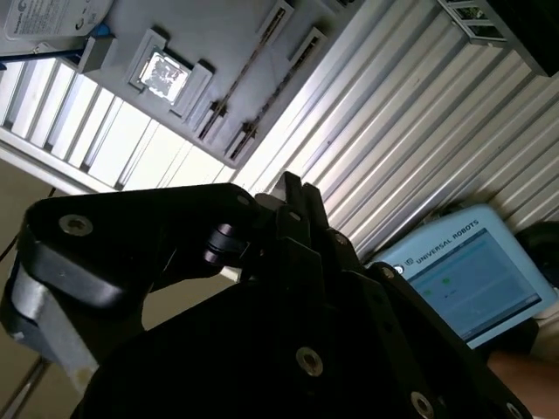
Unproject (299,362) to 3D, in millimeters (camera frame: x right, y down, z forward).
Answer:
(4, 28, 63)

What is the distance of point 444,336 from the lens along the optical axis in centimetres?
9.3

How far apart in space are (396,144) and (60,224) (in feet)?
1.150

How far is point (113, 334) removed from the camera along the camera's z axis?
0.069m

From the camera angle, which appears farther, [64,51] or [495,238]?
[495,238]

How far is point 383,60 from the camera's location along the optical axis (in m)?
0.326

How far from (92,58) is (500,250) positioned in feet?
1.522

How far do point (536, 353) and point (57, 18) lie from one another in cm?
84.2

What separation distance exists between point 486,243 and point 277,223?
0.375m

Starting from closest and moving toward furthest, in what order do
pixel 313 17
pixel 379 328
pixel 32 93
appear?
pixel 379 328 → pixel 313 17 → pixel 32 93

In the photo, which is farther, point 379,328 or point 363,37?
point 363,37

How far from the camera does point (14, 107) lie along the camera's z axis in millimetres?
339

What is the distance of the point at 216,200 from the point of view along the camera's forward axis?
106 millimetres

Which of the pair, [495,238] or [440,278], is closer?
[495,238]

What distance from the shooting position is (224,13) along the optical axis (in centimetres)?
29.8

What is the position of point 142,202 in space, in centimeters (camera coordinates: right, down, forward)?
(-3.5, -0.1, 9.0)

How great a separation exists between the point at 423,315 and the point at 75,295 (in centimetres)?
8.9

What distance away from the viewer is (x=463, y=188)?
15.61 inches

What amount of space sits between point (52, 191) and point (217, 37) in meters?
0.258

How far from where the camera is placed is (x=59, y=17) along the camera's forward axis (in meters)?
0.233

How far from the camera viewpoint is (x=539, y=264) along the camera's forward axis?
416mm

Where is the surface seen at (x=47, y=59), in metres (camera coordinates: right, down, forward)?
(-0.215, -0.138, 0.318)

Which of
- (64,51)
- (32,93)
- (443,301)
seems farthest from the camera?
(443,301)
